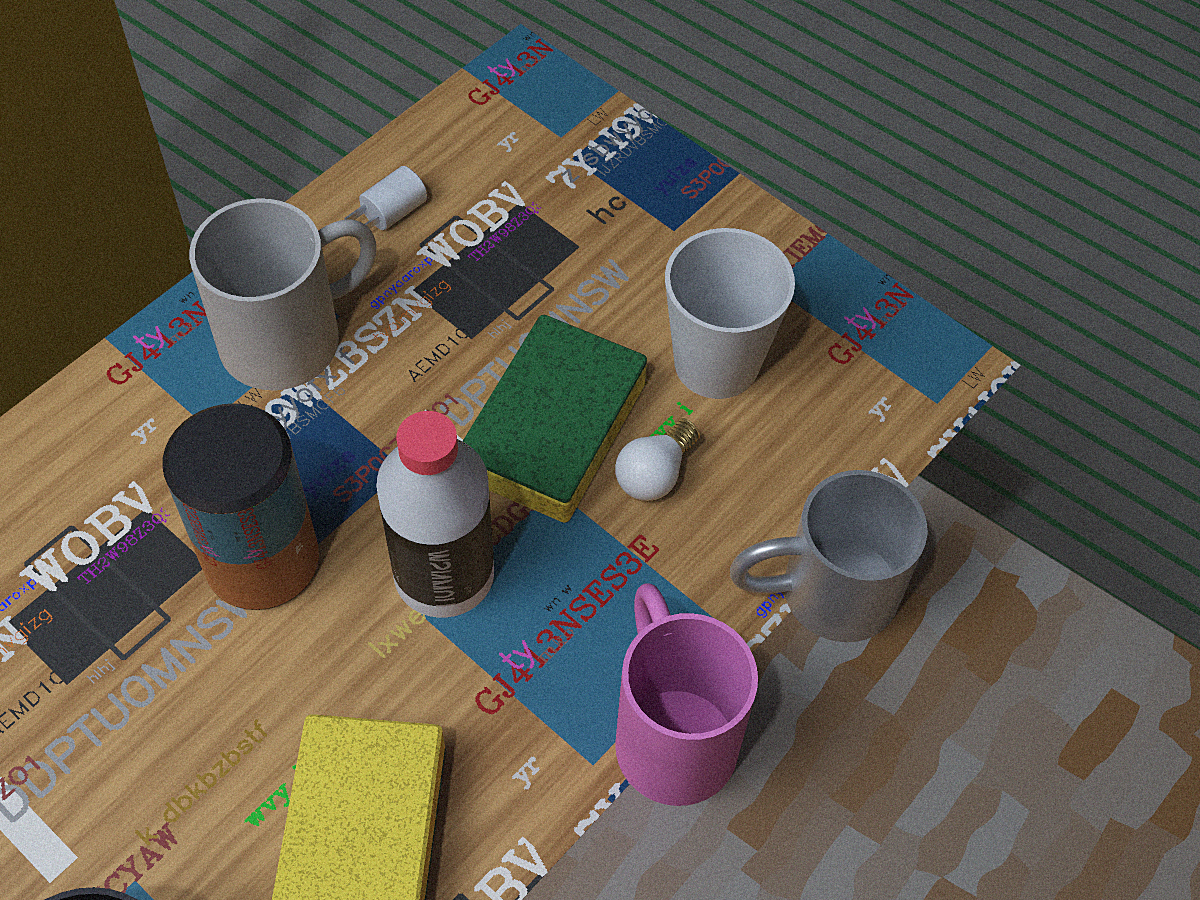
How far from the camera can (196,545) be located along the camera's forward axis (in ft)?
2.819

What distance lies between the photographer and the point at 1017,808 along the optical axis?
0.863 m

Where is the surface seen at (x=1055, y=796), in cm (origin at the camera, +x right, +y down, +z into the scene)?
(24.7, 18.8, 86.7)

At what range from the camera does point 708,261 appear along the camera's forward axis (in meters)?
0.967

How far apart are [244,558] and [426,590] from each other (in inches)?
3.96

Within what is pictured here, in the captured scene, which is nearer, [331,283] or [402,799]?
[402,799]

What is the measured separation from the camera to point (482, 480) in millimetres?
833

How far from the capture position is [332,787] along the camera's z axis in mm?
824

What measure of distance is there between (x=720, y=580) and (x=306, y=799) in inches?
10.49

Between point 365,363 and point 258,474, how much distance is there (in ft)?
0.647

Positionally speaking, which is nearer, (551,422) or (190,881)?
(190,881)

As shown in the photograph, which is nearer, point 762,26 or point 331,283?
point 331,283

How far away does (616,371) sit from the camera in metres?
0.965

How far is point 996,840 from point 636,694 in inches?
8.14

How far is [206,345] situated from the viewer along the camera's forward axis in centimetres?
100.4

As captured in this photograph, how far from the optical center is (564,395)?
3.135ft

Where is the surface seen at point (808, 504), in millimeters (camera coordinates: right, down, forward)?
(113, 30, 866)
